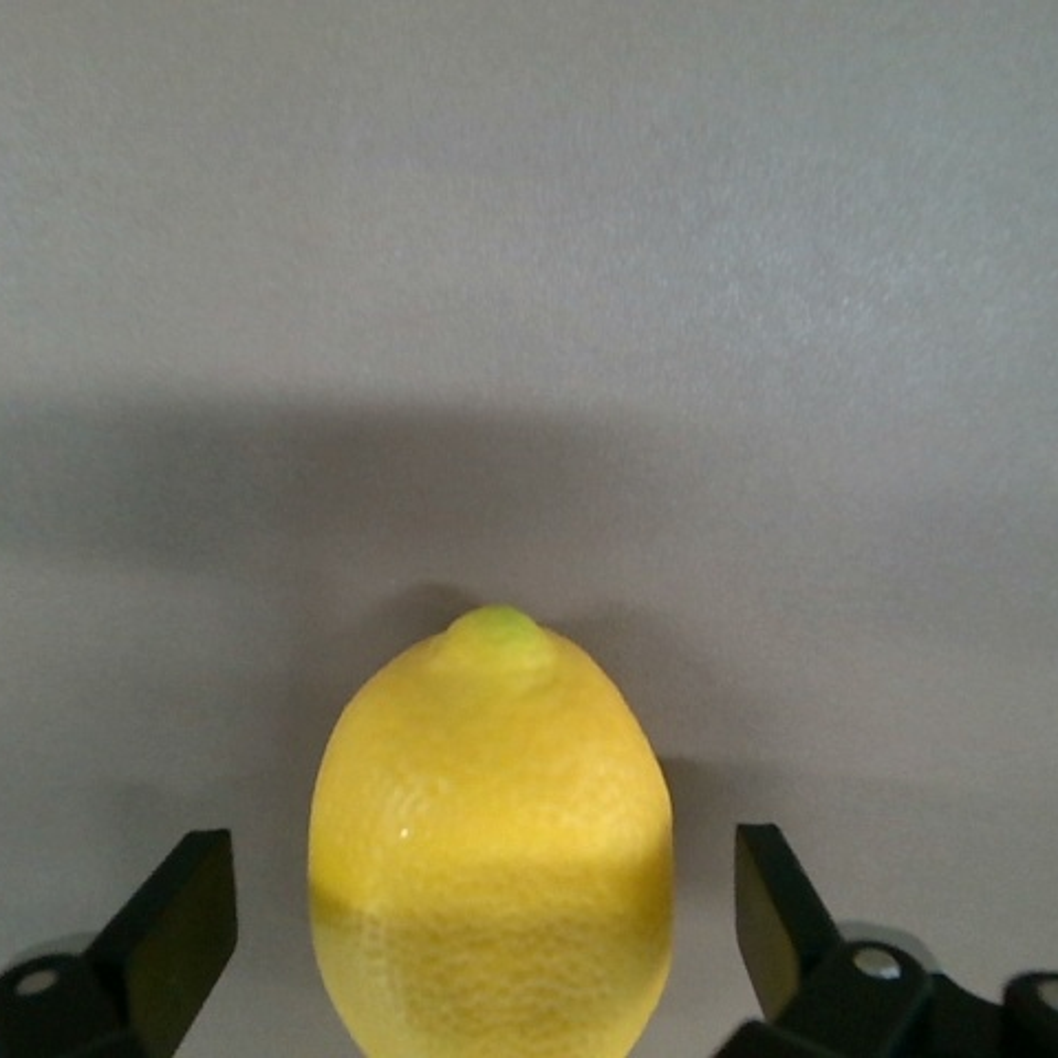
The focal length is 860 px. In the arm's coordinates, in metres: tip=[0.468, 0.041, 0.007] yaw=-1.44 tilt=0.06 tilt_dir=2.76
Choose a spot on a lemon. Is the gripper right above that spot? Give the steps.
Lemon: pixel (494, 847)
Where the gripper would land: (485, 842)
Offset right in the image ≈ 0.004 m
Offset up in the image ≈ 0.019 m
Image right, in the arm's axes = (cos(yaw), sin(yaw)) = (cos(-1.44), sin(-1.44)) = (0.130, -0.991)
Image up, in the arm's axes = (-sin(yaw), cos(yaw)) = (0.991, 0.130)
Move = offset right × image right + offset up × image up = 0.004 × (0.130, -0.991) + 0.019 × (0.991, 0.130) = (0.019, -0.001) m
Target = tip + move = (0.468, 0.041) + (0.019, -0.001) = (0.487, 0.040) m
Length of the move = √(0.019² + (-0.001)²) = 0.019 m
Lined up (within 0.02 m)? 0.019 < 0.02, so yes
